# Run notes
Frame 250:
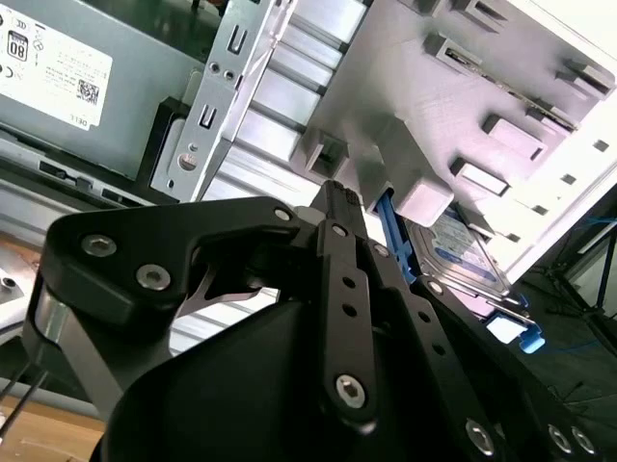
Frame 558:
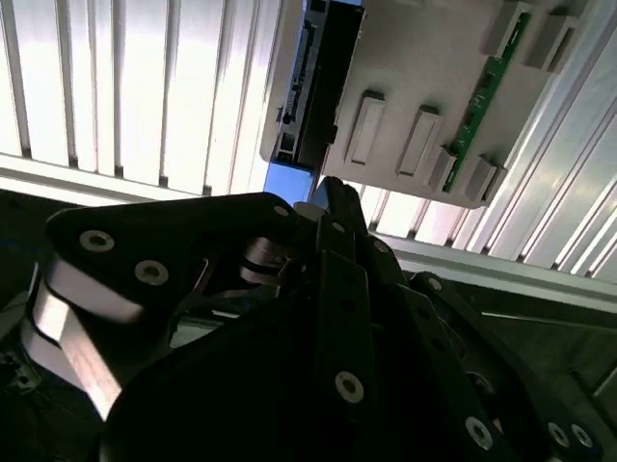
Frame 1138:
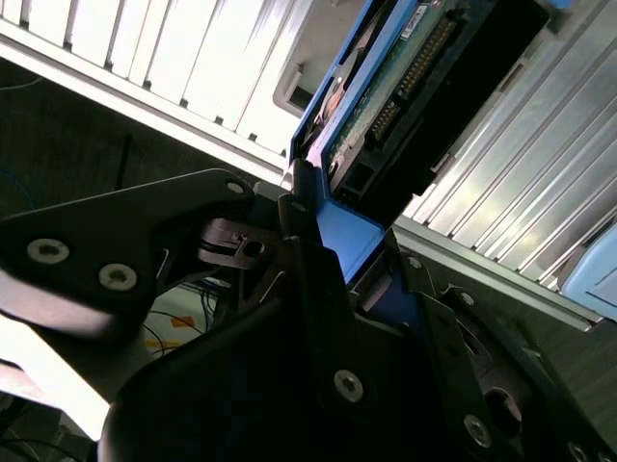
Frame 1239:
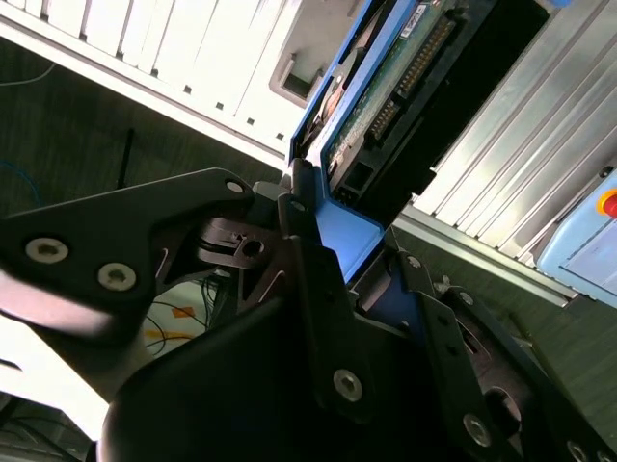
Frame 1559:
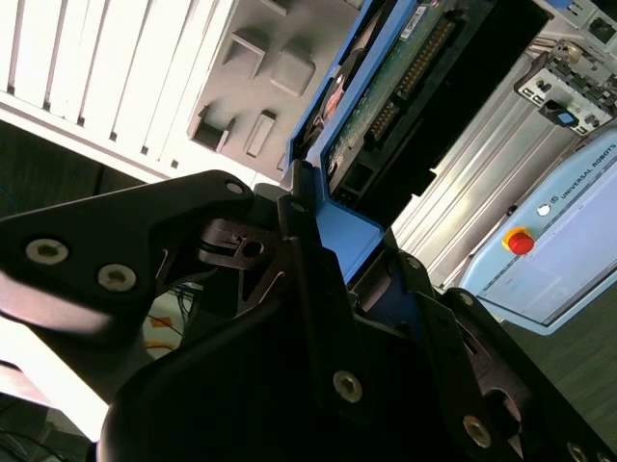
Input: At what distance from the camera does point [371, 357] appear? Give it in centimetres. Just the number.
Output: 8.4
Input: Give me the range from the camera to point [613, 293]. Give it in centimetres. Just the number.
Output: 170.3
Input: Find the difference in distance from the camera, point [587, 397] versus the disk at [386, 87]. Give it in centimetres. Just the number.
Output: 194.3
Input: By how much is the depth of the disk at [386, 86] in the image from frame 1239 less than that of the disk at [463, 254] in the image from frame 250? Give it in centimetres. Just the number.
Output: 17.2
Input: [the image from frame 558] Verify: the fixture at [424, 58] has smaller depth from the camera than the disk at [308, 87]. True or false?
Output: False
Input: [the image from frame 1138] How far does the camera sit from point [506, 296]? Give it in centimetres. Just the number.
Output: 159.0
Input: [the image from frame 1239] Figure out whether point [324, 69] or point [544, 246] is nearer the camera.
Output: point [324, 69]
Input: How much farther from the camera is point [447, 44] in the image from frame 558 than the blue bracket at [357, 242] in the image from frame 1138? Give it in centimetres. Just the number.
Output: 14.5
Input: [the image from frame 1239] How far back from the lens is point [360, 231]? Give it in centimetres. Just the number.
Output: 13.6
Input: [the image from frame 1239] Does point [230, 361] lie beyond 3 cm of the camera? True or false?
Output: True
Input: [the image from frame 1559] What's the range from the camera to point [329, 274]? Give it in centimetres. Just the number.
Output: 9.2
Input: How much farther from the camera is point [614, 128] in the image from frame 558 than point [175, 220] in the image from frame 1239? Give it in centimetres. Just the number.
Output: 22.7
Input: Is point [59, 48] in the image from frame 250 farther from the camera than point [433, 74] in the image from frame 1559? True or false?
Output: True
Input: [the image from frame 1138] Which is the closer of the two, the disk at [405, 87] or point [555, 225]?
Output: disk at [405, 87]
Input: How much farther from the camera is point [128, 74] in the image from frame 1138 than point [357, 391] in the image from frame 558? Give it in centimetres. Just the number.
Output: 32.2
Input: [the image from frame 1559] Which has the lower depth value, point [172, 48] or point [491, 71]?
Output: point [491, 71]
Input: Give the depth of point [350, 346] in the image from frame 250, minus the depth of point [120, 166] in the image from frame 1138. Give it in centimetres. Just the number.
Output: -122.1
